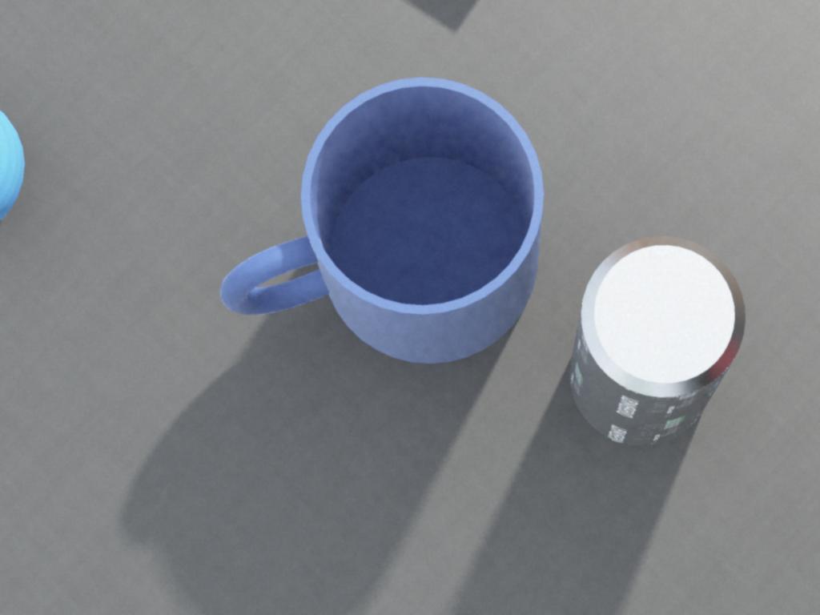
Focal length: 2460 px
> The can at (654, 339) — depth?
790 mm
> what's the real distance the mug at (412, 223) to the can at (654, 339)
168 mm
> How far is the mug at (412, 223) from where the picture was taken?
932 mm
> What's the camera's distance to point (583, 302)?
797 mm
> how far between point (617, 371) and point (556, 457)
134 mm
> Please tell me the depth of point (556, 457) as seen from the camera.
919 mm
